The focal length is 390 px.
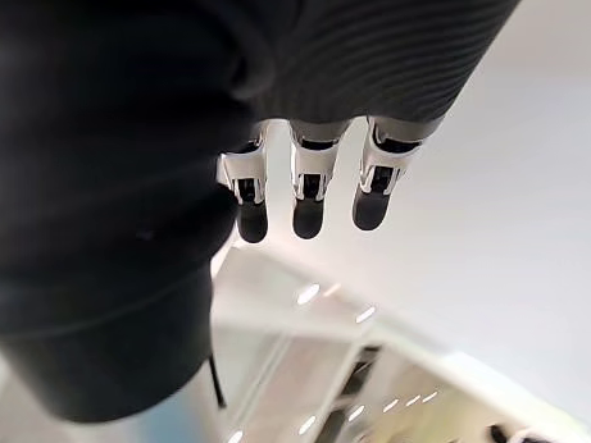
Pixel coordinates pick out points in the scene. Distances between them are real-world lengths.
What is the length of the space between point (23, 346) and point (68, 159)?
0.114 feet

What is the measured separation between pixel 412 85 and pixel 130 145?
4.4cm

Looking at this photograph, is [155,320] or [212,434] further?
[212,434]

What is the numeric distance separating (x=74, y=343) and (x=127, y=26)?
51mm

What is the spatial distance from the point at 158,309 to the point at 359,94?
0.164ft

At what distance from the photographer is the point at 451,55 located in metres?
0.06

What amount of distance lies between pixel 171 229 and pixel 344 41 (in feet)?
0.12

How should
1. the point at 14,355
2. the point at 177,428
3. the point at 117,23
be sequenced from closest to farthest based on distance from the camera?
the point at 117,23
the point at 14,355
the point at 177,428

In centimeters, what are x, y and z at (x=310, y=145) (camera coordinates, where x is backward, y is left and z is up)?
(-11.9, -0.4, 2.3)

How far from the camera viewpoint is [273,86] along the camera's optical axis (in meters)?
0.06

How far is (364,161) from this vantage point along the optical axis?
0.14 metres

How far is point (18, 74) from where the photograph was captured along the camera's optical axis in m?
0.04

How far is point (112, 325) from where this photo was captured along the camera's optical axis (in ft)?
0.21

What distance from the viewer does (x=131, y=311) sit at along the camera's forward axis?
6.4 cm

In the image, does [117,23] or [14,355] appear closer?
[117,23]

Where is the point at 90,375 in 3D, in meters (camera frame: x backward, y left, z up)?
(-0.068, 0.038, -0.028)

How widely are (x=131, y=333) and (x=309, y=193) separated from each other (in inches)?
3.97

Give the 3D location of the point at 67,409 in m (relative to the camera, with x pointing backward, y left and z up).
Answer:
(-0.071, 0.044, -0.036)

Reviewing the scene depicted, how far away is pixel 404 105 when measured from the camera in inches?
2.82

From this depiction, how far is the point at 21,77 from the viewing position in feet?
0.13

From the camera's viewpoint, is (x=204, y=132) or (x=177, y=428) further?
(x=177, y=428)

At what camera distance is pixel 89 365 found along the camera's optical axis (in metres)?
0.07

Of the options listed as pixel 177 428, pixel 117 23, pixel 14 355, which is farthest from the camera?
pixel 177 428
